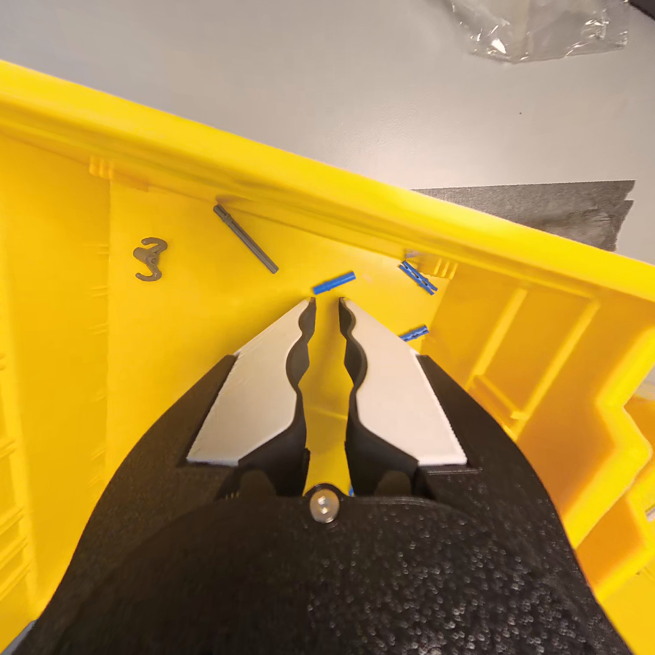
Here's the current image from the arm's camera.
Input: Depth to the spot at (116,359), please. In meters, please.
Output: approx. 0.170 meters
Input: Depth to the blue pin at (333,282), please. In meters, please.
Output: approx. 0.148 meters
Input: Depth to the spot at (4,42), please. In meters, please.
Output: approx. 0.124 meters
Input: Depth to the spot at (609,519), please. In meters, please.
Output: approx. 0.079 meters
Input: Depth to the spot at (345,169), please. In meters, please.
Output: approx. 0.135 meters
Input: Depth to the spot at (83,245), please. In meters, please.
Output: approx. 0.136 meters
